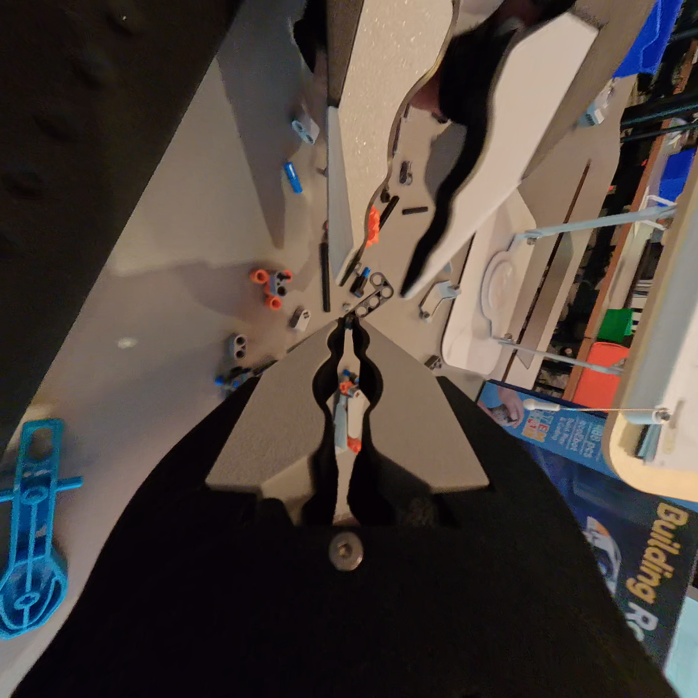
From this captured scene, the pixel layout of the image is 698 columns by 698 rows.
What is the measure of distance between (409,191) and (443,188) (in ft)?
0.448

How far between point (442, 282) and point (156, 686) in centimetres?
29.7

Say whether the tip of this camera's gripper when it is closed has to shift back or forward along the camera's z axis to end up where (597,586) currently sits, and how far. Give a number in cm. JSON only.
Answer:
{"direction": "back", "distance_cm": 10.3}

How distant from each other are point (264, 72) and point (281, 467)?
0.191 metres

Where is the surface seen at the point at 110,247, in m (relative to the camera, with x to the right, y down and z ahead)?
(-0.099, -0.042, 0.122)

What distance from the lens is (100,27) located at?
9.8 centimetres

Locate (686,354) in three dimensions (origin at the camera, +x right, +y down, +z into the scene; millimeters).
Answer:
(253, 4, 220)

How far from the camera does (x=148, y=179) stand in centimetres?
12.7

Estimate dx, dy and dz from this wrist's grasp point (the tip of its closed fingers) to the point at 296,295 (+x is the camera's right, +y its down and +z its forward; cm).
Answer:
(-3.5, -2.1, 4.2)

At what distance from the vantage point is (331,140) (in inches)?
3.91

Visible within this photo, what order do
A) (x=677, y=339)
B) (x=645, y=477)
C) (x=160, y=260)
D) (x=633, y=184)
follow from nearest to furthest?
1. (x=160, y=260)
2. (x=677, y=339)
3. (x=645, y=477)
4. (x=633, y=184)

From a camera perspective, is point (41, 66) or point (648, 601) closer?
point (41, 66)

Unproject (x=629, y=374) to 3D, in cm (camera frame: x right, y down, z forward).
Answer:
(24.1, 2.2, 25.1)

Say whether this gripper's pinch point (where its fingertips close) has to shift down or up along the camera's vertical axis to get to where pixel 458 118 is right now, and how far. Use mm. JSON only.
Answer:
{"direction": "up", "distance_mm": 78}

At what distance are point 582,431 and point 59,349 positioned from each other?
1.503 ft

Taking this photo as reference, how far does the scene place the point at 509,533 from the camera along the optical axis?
0.056 metres

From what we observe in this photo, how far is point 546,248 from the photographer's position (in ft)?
1.556

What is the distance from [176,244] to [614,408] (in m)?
0.353

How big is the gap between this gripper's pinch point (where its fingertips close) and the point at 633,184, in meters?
2.558

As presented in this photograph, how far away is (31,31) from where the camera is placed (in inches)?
3.51

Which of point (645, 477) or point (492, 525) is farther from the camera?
point (645, 477)

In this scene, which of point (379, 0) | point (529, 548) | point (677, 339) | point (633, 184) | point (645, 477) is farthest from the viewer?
point (633, 184)

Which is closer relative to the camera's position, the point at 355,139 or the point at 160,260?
the point at 355,139

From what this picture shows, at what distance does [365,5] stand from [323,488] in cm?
26.9

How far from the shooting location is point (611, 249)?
5.506 feet

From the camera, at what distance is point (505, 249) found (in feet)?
1.218

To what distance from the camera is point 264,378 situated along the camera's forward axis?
9.4cm
